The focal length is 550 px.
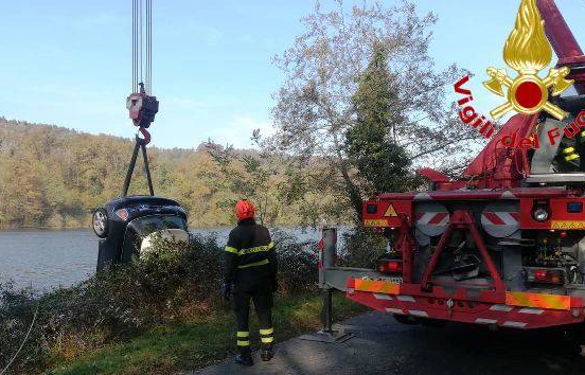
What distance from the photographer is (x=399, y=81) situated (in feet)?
52.9

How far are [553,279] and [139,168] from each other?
24468 millimetres

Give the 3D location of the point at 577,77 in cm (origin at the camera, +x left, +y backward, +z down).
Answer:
(-354, -686, -136)

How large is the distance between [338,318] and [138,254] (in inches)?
131

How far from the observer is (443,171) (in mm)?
15935

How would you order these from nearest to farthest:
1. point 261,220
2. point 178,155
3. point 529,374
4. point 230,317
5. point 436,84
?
point 529,374 < point 230,317 < point 261,220 < point 436,84 < point 178,155

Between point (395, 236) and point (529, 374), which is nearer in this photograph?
point (529, 374)

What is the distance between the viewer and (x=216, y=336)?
694 cm

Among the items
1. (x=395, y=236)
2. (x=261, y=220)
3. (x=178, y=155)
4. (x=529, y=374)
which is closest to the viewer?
(x=529, y=374)

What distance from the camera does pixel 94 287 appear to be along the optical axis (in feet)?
26.5

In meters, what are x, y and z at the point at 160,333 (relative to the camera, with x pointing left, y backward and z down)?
(1.84, -7.72, 2.03)

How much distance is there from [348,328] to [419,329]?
98 centimetres

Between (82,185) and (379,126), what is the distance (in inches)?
1404

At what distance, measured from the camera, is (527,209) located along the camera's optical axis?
218 inches

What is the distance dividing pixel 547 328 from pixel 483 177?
2.04 m

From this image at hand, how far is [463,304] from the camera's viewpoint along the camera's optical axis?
5616 millimetres

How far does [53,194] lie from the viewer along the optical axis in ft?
147

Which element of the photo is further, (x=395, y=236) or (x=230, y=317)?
(x=230, y=317)

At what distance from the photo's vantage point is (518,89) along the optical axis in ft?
18.9

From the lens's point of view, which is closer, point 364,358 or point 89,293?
point 364,358

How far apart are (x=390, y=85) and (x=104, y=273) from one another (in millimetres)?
9910

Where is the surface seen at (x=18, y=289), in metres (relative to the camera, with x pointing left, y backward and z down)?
(4.11, -8.31, 1.53)

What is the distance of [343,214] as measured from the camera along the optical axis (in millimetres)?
16020
